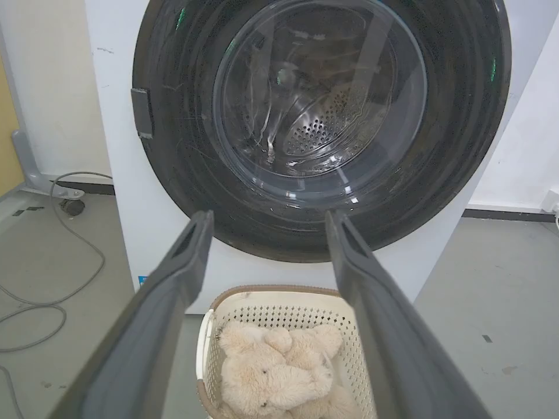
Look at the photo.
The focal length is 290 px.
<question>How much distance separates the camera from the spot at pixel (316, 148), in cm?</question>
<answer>50 centimeters</answer>
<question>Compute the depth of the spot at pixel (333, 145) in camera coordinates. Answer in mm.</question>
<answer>496 millimeters</answer>
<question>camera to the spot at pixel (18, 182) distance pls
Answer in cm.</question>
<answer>88 centimeters</answer>
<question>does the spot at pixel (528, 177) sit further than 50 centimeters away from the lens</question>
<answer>yes</answer>
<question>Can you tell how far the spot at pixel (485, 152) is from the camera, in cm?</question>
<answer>41 centimeters</answer>
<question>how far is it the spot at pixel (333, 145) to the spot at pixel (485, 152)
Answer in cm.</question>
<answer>23 centimeters</answer>
